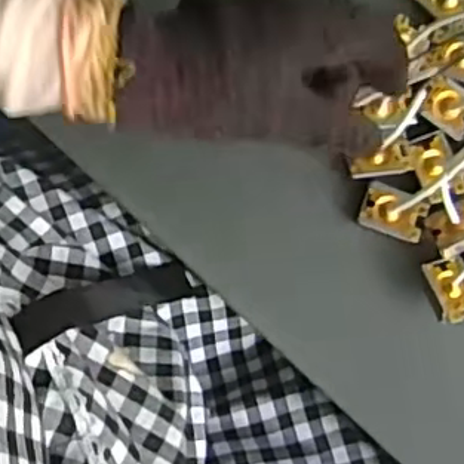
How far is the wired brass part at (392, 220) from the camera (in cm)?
47.9
